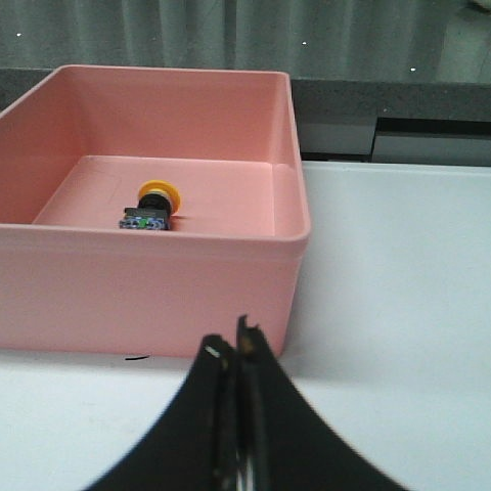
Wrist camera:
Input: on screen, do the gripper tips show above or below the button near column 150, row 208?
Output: Below.
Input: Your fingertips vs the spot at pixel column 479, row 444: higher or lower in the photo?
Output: Higher.
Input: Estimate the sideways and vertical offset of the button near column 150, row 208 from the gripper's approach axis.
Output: Left: 0.068 metres, down: 0.059 metres.
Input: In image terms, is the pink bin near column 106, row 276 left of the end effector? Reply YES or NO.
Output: YES.
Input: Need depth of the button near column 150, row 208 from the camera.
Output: About 0.427 metres.
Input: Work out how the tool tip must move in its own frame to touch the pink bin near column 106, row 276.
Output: Left: 0.070 metres, down: 0.051 metres, forward: 0.158 metres.
